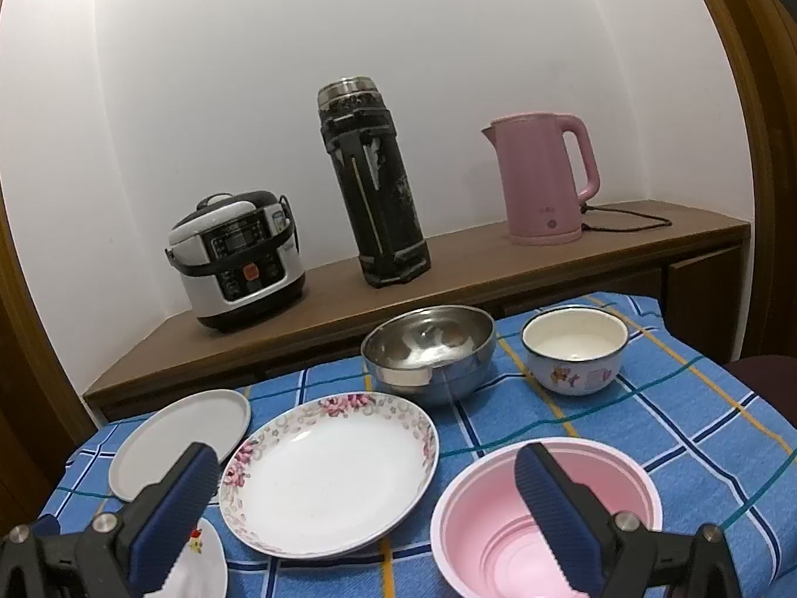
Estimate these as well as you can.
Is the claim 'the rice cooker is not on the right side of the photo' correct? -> Yes.
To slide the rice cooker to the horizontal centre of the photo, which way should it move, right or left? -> Right.
